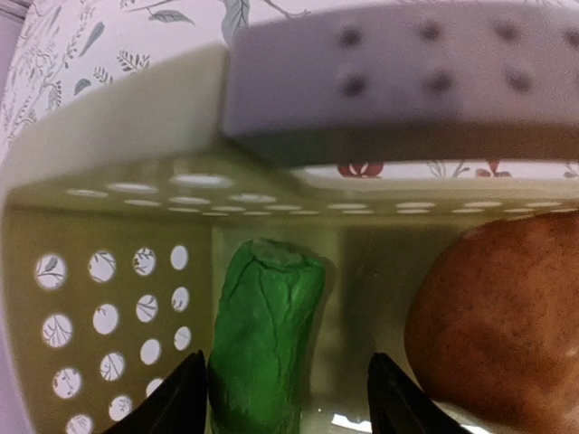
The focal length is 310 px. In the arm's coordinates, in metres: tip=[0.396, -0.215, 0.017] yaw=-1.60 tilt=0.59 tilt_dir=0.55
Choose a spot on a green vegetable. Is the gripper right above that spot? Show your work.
Green vegetable: at (264, 334)
Spot straight below the gripper: (287, 369)
Offset right in the picture ≈ 0.000 m
Offset up in the picture ≈ 0.019 m
Picture right, in the arm's axes = (cos(yaw), sin(yaw)) = (cos(-1.60), sin(-1.60)) = (-0.029, -1.000)
Picture up, in the arm's axes = (-sin(yaw), cos(yaw)) = (1.000, -0.029)
Move = offset right × picture right + offset up × picture up = 0.000 × (-0.029, -1.000) + 0.019 × (1.000, -0.029) = (0.019, -0.001) m
Goal = tip + move = (0.396, -0.215) + (0.019, -0.001) = (0.415, -0.216) m
Length of the move = √(0.019² + (-0.001)²) = 0.019 m
Lined up (within 0.02 m)? 0.019 < 0.02, so yes
